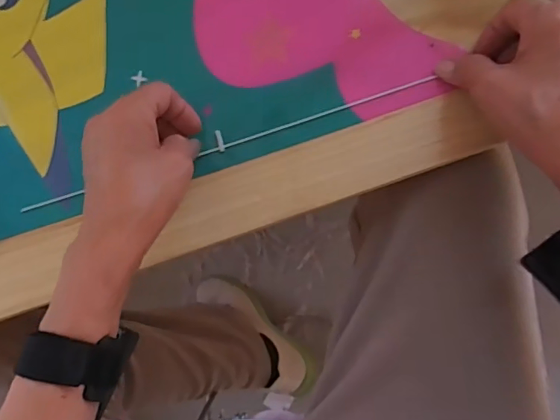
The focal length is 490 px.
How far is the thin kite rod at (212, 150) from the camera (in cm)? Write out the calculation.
Endpoints: (28, 206), (437, 77)
Real size ~ 34.3 cm
Size in pixels = sqrt((437 - 28)**2 + (206 - 77)**2) = 429 px
Distance from the camera = focal length * real size / size in pixels = 490 * 34.3 / 429 = 39.2 cm
